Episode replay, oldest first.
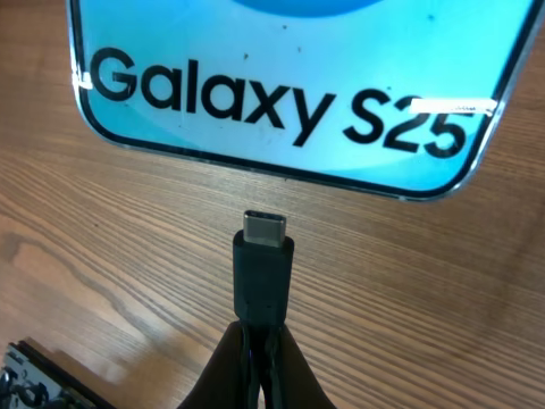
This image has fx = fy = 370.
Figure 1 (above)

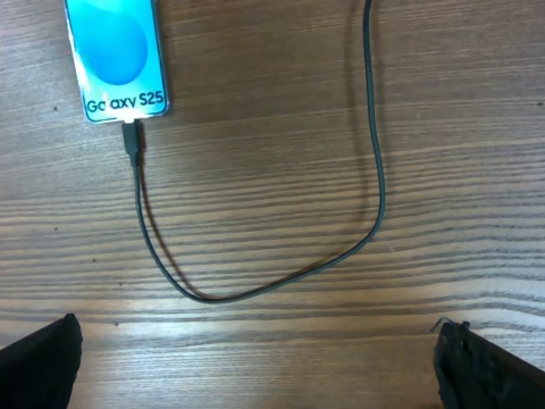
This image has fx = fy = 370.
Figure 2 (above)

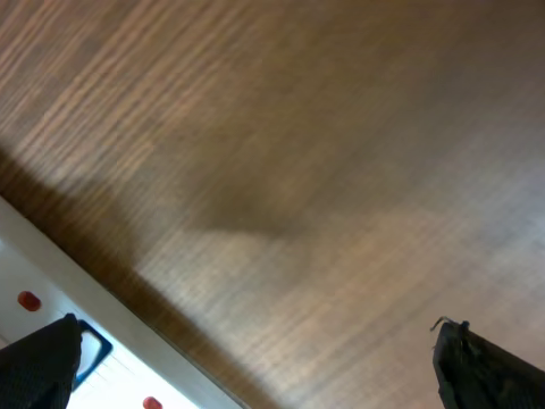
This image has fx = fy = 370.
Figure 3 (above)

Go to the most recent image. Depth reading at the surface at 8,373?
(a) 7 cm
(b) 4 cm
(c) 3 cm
(a) 7 cm
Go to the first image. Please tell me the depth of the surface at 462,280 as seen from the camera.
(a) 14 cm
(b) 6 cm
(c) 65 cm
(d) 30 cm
(d) 30 cm
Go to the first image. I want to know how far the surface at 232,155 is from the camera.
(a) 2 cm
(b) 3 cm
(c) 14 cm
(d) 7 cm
(d) 7 cm
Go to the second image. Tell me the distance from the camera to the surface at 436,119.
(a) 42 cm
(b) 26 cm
(b) 26 cm
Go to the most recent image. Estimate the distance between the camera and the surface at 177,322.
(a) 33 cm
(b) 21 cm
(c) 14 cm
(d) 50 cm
(c) 14 cm
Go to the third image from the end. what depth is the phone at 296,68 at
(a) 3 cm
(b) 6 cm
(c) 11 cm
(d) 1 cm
(b) 6 cm
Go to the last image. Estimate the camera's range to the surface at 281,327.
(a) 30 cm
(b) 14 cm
(b) 14 cm
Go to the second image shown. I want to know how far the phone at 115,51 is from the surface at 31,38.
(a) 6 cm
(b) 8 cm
(b) 8 cm
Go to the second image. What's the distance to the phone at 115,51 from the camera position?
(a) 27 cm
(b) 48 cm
(a) 27 cm
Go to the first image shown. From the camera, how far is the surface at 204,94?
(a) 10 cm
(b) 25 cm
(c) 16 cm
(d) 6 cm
(d) 6 cm
